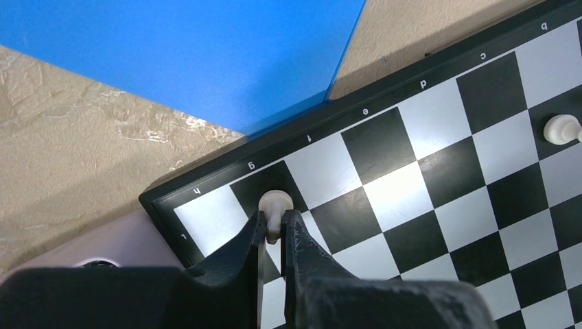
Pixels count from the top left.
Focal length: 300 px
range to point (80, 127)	15.6cm
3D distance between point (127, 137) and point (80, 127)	2.5cm
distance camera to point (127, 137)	15.9cm
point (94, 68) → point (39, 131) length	4.8cm
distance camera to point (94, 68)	14.6cm
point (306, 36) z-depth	14.7cm
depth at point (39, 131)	15.5cm
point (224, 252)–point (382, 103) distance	10.4cm
